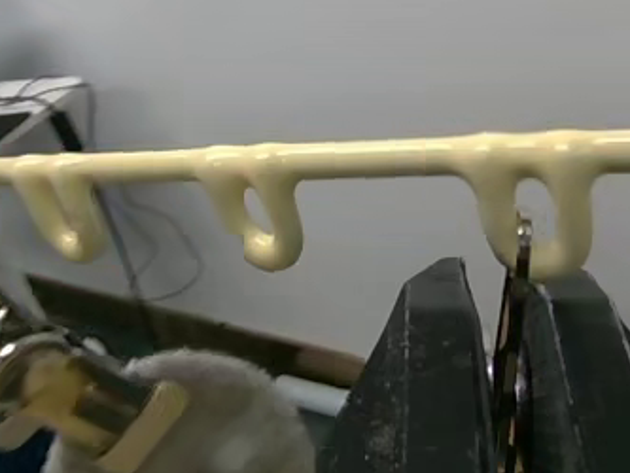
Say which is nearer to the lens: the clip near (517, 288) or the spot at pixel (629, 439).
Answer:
The spot at pixel (629, 439)
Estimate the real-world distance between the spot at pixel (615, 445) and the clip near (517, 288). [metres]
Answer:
Around 0.027 m
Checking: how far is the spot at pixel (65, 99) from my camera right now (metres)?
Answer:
Around 1.013 m
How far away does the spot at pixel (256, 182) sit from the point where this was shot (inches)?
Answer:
Around 4.3 in
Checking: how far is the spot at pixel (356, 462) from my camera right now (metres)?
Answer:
Around 0.068 m
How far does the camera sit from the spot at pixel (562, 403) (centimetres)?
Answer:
Around 6.9 cm
